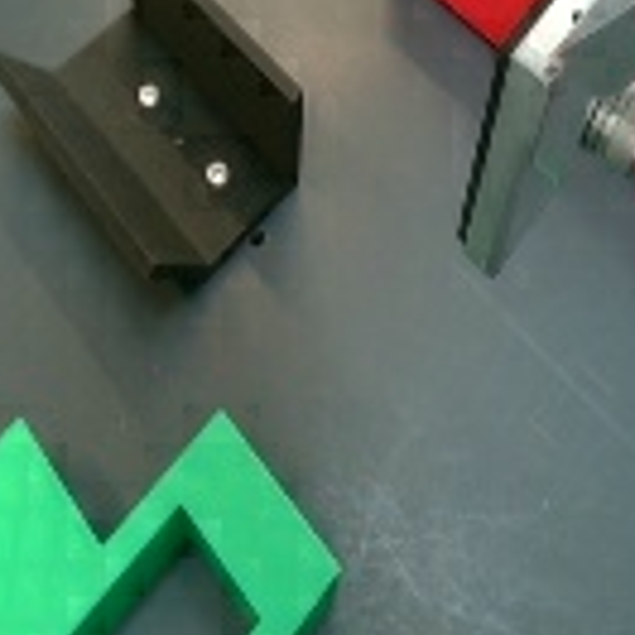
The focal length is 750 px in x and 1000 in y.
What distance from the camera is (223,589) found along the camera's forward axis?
0.29 m

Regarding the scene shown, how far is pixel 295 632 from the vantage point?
25.5cm

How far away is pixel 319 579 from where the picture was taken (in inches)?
10.30

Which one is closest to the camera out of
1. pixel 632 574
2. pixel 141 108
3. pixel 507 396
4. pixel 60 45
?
pixel 632 574

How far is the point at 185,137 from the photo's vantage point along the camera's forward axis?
355mm

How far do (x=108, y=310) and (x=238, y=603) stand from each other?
0.11 metres

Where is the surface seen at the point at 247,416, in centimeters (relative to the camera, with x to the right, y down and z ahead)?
(-2.9, 3.0, 31.3)

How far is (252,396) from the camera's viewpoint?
317 mm

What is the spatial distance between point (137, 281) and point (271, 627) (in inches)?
5.32

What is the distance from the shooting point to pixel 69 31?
1.268 feet

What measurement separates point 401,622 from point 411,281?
110 mm

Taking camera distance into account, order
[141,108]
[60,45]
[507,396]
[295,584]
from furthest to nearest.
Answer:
1. [60,45]
2. [141,108]
3. [507,396]
4. [295,584]

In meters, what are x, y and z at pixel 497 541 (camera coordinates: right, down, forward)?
(0.069, 0.064, 0.300)

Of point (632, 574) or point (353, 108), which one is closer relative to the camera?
point (632, 574)

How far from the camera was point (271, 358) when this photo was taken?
323 mm

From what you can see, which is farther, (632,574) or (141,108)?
(141,108)

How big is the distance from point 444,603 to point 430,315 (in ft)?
0.30

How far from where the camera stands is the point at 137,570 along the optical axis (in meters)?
0.27

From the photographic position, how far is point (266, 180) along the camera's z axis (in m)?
0.35

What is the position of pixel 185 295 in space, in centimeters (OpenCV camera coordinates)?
(-5.9, -0.7, 33.2)

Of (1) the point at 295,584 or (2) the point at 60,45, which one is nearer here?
(1) the point at 295,584

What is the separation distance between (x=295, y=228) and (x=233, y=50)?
2.65 inches

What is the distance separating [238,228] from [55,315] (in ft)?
0.28
